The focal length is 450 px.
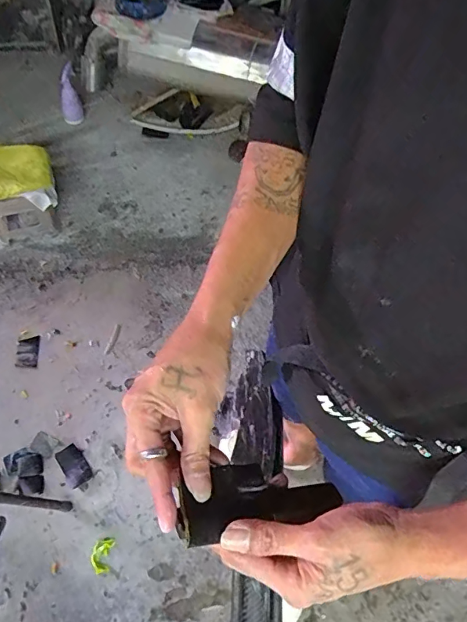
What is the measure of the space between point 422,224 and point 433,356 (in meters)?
0.086

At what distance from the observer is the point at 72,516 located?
3.945 ft

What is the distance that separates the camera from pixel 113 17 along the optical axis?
1.481 meters

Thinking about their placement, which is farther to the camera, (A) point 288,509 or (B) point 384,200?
(A) point 288,509

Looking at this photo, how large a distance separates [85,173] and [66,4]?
21.49 inches

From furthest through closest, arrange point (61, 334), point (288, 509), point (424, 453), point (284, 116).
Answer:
point (61, 334) → point (424, 453) → point (284, 116) → point (288, 509)

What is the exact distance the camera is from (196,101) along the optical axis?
1.787m

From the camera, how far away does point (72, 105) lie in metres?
1.754

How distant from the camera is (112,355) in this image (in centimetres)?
144.4

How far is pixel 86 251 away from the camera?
159.9 cm

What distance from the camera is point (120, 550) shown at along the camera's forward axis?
1.180 meters

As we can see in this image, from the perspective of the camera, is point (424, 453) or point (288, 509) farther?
point (424, 453)

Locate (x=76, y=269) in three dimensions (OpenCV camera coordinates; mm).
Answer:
(-552, -144, 1569)

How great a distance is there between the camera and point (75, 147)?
69.94 inches

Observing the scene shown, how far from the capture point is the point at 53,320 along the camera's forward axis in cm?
148.5

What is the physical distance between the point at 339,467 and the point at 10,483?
1.033m

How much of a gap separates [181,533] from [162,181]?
1.567m

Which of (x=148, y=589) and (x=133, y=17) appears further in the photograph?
(x=133, y=17)

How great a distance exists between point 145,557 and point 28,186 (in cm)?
122.6

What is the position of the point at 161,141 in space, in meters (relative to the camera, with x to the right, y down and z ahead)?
(-0.280, -0.647, 1.778)

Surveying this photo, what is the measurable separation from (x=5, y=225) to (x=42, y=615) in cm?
123.1

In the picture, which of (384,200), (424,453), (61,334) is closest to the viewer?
(384,200)

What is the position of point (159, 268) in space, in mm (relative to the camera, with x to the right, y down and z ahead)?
(-261, -145, 1591)
